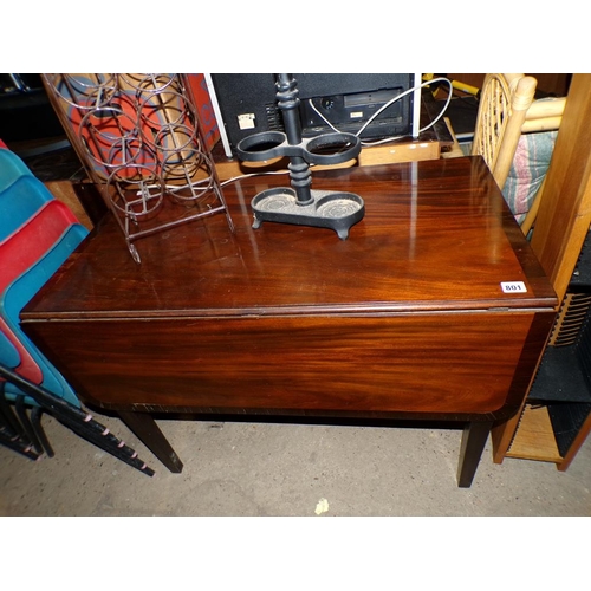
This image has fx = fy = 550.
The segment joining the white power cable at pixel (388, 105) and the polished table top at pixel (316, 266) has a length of 0.5 m.
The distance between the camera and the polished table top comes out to 1.1 m.
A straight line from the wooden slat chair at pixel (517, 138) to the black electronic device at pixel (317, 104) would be 0.5 m long.
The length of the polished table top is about 1.0 m.
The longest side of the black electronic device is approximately 0.5 m.
